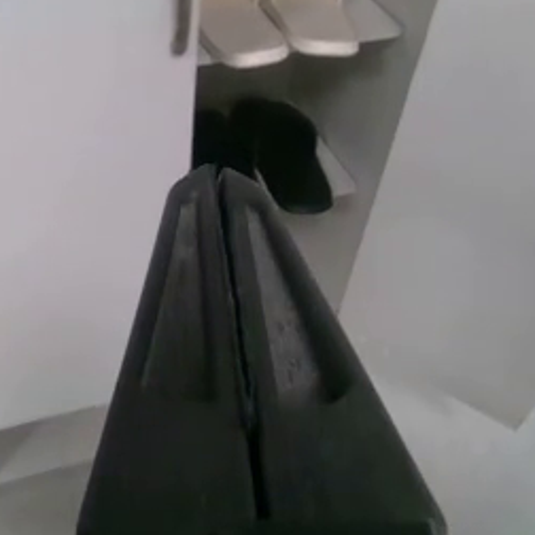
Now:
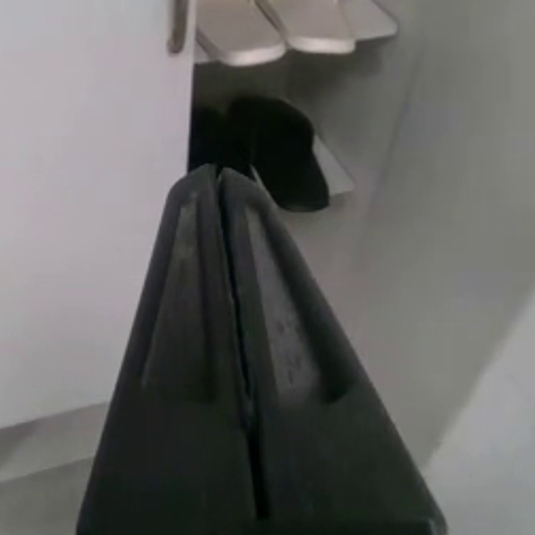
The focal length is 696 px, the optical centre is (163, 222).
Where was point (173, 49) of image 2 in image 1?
[176, 50]
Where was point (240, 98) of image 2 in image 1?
[244, 101]
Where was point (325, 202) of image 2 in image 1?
[328, 204]
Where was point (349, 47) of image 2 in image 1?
[352, 49]
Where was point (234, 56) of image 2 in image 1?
[237, 58]
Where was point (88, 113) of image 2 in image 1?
[91, 114]
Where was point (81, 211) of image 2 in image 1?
[84, 212]
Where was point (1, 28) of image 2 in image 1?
[4, 30]
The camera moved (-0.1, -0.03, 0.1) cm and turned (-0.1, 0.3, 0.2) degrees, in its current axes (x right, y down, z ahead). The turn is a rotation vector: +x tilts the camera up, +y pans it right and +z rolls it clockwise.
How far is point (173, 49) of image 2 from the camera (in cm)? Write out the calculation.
Match in image 1: (176, 50)
Lens distortion: small
With the camera's turn undone = (176, 50) rotated by (0.1, -0.3, -0.2) degrees = (172, 49)
Shift in x = 172 - 173 = -1 px, too small to triangulate
Depth: about 49.6 cm
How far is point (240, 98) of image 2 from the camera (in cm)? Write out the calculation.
Match in image 1: (244, 101)
Lens distortion: small
With the camera's turn undone = (244, 101) rotated by (0.1, -0.3, -0.2) degrees = (240, 100)
Shift in y = 100 - 98 = 2 px, too small to triangulate
Depth: about 83.8 cm
